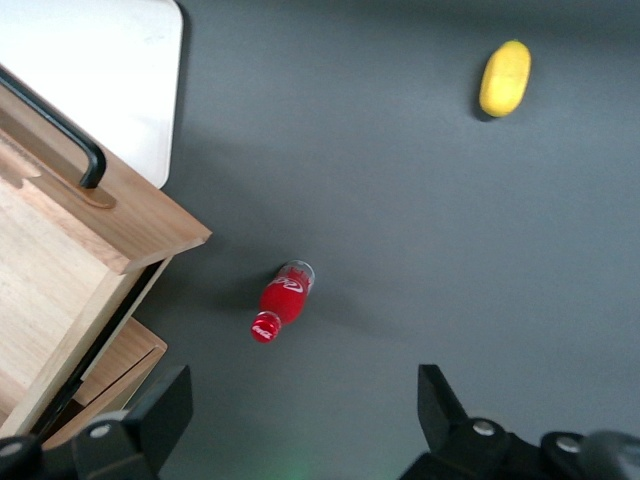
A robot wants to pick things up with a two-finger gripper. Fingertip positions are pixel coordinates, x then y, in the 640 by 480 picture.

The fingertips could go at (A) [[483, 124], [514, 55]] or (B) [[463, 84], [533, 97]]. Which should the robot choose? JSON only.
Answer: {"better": "B", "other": "finger_hits_object"}

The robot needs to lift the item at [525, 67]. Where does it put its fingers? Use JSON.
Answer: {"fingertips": [[474, 76], [528, 84]]}

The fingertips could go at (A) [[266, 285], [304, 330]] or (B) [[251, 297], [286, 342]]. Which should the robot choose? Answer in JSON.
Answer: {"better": "B", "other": "slips"}

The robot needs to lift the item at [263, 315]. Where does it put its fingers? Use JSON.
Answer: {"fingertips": [[250, 309], [288, 331]]}

